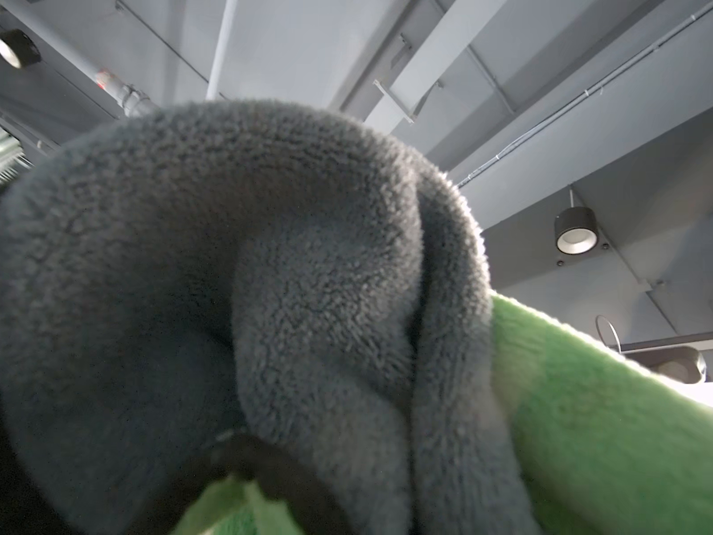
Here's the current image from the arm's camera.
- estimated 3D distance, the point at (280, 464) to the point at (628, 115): 194 cm
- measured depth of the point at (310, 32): 170 cm
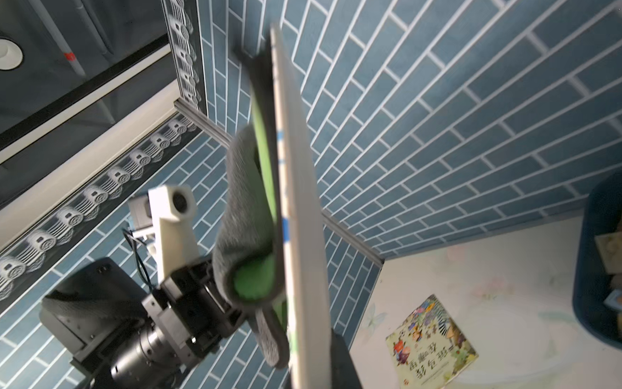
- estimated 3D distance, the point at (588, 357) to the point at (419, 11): 49 cm
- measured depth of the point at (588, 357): 29 cm
